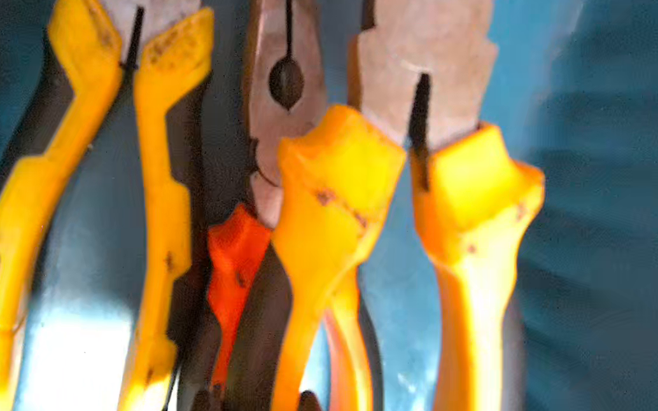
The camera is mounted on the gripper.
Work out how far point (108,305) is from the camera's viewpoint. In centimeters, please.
Around 10.8 cm.
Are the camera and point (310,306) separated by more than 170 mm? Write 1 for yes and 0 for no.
0
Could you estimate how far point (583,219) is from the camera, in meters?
Around 0.128 m.
